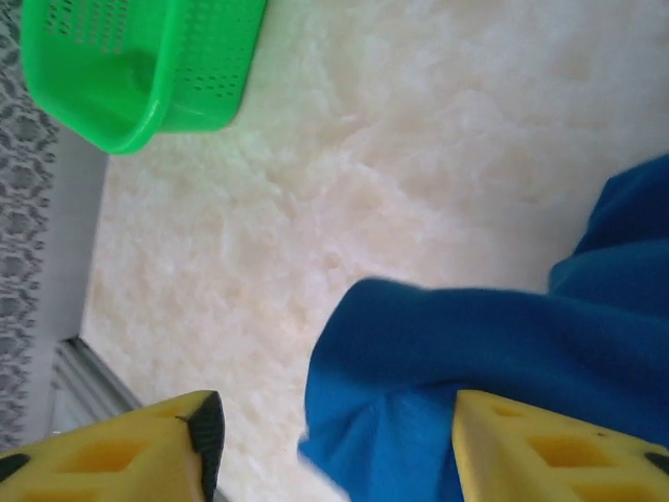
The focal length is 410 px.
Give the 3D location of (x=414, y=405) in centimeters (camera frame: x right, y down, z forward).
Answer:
(1.7, 3.2, 8.7)

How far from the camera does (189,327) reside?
42.1 cm

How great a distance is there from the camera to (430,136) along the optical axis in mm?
264

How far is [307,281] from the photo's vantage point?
327mm

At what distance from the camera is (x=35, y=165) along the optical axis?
1.667 feet

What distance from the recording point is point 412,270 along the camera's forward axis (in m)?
0.274

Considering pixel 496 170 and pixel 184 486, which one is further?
pixel 496 170

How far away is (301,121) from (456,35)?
0.423 feet

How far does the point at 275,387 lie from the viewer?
352 mm

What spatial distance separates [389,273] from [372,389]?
0.641ft

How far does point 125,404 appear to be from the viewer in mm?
509

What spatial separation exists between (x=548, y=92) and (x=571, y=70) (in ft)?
0.047

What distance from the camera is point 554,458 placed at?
0.235 feet

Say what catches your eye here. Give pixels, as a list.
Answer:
- blue t-shirt (503,345)

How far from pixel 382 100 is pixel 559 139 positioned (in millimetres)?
117

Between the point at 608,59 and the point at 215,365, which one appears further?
the point at 215,365

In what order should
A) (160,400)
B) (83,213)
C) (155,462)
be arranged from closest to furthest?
(155,462)
(160,400)
(83,213)

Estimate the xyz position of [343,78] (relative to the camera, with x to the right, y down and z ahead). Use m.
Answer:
(0.006, -0.130, 0.301)
